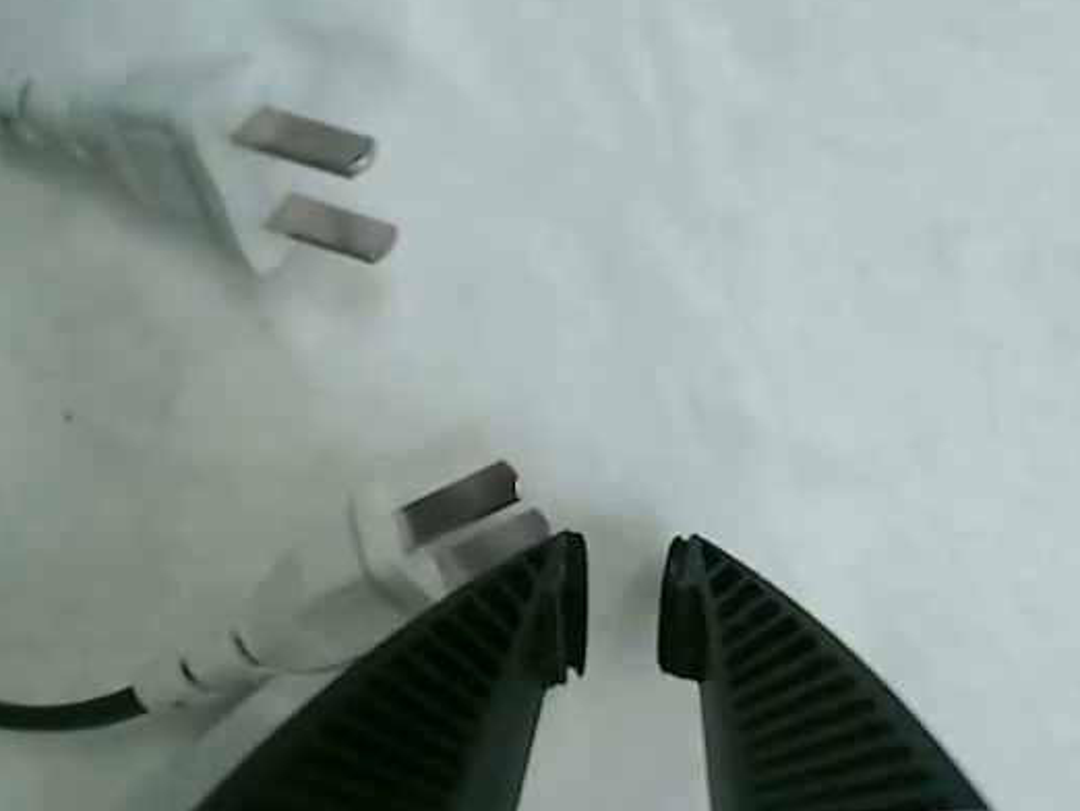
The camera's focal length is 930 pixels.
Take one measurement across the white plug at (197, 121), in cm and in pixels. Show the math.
Real size ≈ 2.4 cm
Edges: (150, 206), (232, 60)
Size in the image = √((232 - 150)² + (206 - 60)²) = 167 px
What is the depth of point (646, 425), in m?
0.14
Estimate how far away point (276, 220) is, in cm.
13.2
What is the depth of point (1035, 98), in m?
0.14
